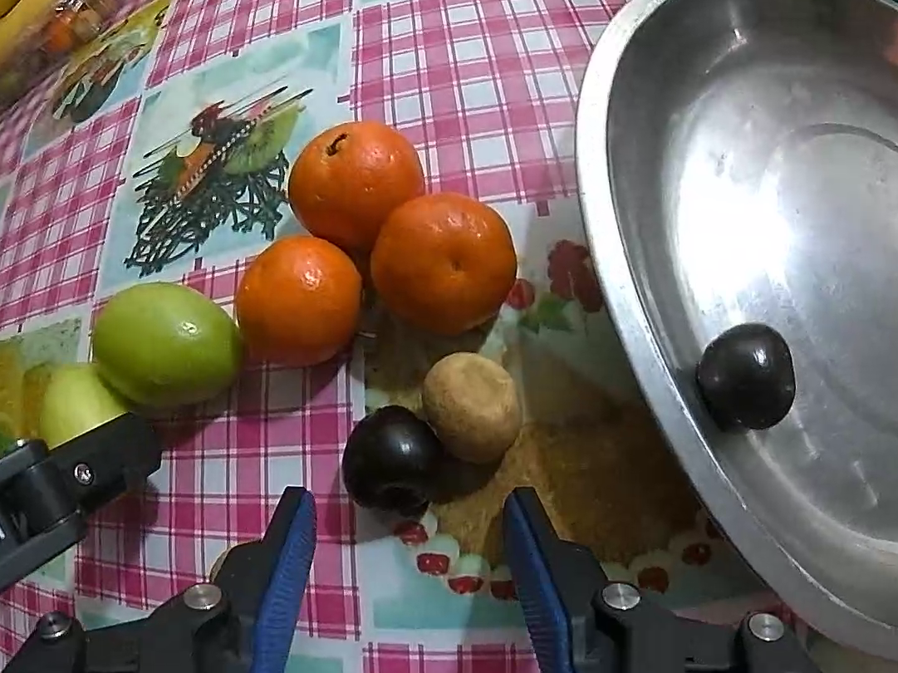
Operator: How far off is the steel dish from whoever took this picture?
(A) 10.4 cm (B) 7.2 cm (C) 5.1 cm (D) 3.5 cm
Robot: (A)
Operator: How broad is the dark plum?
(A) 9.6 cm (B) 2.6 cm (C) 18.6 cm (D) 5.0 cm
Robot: (B)
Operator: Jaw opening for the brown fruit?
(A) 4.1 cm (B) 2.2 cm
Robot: (B)
